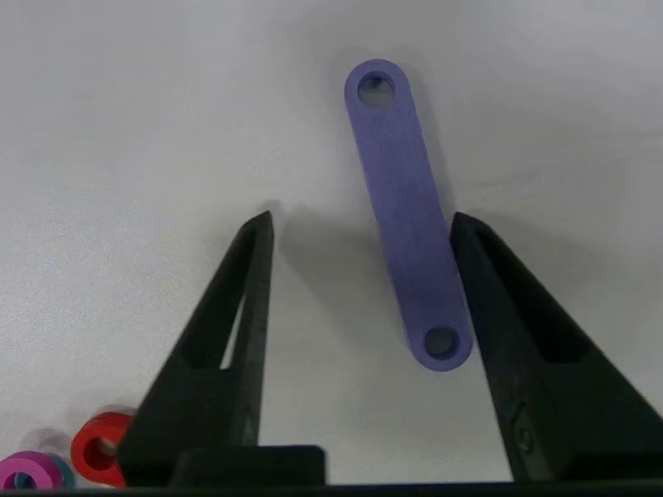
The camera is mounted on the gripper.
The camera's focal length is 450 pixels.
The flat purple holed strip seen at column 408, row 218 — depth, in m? Its depth is about 0.124 m.
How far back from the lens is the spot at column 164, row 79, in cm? The camera is 13.6 cm from the spot at column 164, row 79.
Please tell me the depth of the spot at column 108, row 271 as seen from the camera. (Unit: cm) Around 13.8 cm.
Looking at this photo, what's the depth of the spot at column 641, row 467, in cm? About 6.1 cm.
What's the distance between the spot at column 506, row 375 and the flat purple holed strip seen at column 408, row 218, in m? The distance is about 0.053 m.
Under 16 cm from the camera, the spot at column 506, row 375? yes
